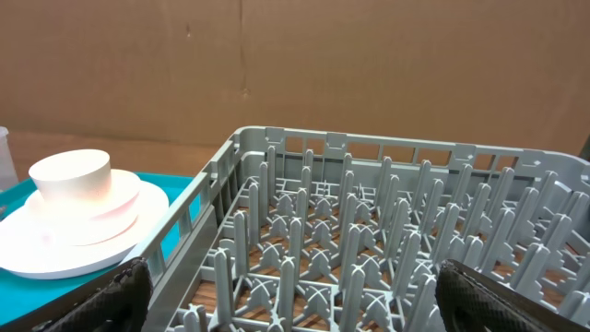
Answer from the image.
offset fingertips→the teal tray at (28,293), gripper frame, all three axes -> Roughly 260mm to the left, 165mm down and 139mm forward.
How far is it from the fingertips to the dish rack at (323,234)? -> Estimated at 276mm.
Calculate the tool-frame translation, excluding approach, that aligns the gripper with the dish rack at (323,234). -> To line the gripper up with the dish rack at (323,234) in its own frame, it should move 36mm to the right and 157mm down.
